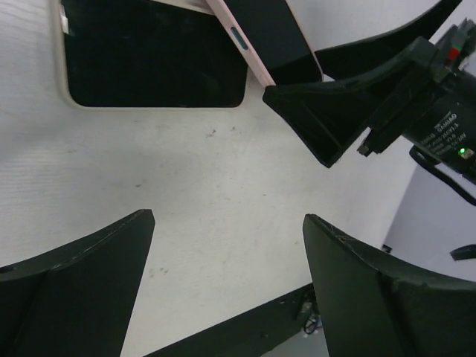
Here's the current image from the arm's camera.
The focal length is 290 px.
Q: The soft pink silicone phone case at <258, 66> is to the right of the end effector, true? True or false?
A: True.
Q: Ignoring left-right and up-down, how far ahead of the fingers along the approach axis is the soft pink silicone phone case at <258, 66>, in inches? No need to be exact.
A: Around 5in to go.
